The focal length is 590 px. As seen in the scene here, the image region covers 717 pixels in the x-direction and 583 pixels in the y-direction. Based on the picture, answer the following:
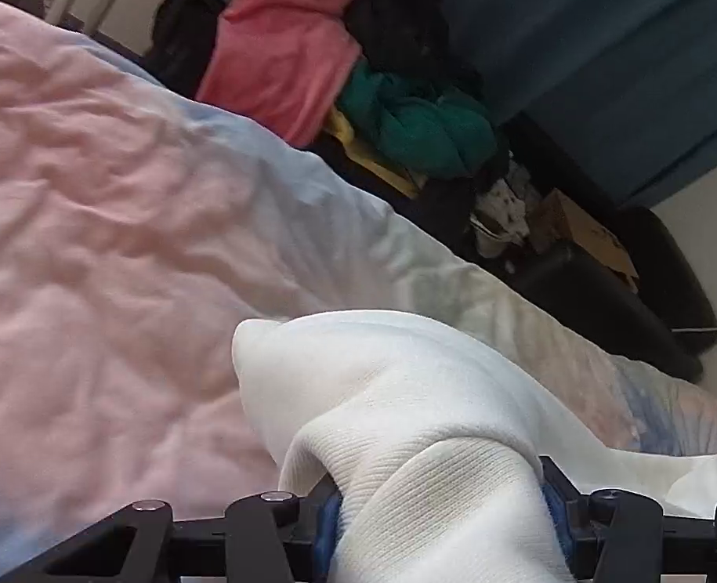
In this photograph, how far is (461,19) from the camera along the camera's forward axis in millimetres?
1423

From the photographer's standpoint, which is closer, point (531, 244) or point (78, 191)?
point (78, 191)

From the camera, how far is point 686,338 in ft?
4.778

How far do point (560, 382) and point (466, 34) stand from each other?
1110 millimetres

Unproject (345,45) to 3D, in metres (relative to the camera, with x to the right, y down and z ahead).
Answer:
(-0.038, -0.503, 1.121)

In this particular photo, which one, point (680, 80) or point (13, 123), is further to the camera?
point (680, 80)

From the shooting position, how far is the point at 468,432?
0.128 metres

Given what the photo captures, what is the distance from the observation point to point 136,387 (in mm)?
319

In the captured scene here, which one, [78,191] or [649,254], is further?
[649,254]

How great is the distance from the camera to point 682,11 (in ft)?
4.404

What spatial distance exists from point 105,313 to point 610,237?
146.8 cm

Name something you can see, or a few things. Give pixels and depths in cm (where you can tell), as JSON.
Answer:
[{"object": "pastel bedspread", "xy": [8, 191], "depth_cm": 31.7}, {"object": "white ribbed garment", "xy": [432, 410]}]

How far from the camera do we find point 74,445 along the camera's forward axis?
0.889 feet

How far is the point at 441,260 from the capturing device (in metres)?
0.628

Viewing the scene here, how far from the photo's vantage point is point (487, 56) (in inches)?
58.68

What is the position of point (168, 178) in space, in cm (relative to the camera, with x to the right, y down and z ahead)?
(-14.1, -8.3, 40.9)

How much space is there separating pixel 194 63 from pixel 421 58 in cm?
46.5

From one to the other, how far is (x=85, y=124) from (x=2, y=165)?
76mm
